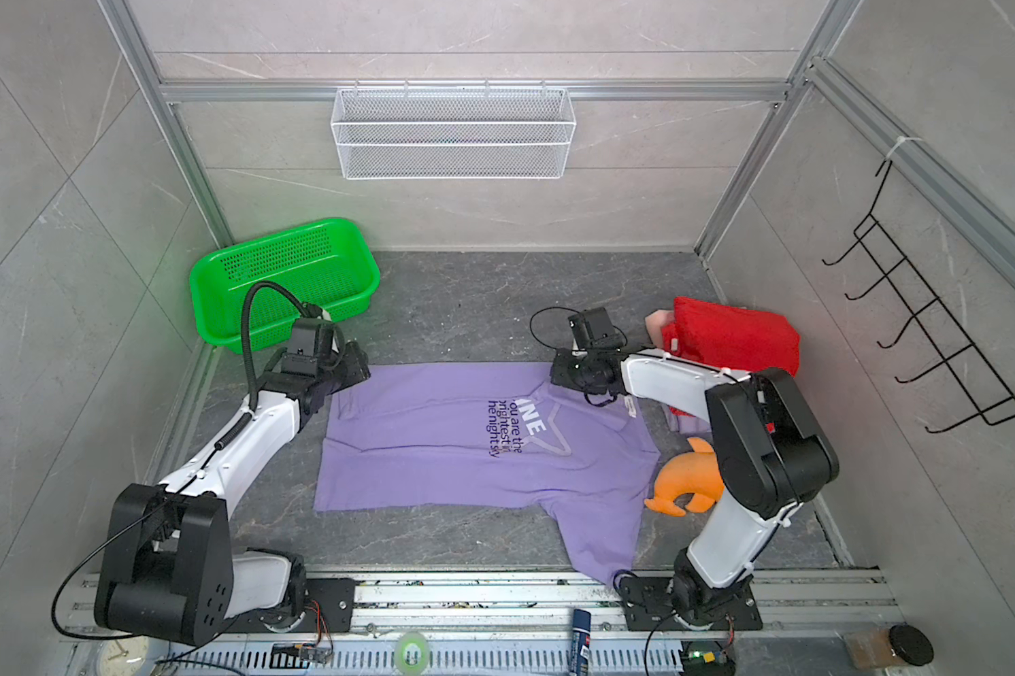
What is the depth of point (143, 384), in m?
0.922
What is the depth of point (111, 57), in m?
0.841
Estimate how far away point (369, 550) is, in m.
0.805
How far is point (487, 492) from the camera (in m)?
0.864
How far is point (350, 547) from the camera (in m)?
0.809
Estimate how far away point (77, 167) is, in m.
0.754
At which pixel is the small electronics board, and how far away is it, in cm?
(282, 655), 73.6 cm
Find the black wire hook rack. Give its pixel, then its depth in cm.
(994, 403), 59.8 cm
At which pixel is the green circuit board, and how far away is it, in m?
(700, 657), 0.722 m
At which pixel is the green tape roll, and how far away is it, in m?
(410, 637), 0.730 m
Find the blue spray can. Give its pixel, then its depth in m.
(581, 620), 0.731 m
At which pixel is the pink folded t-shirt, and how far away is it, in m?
(655, 321), 1.073 m
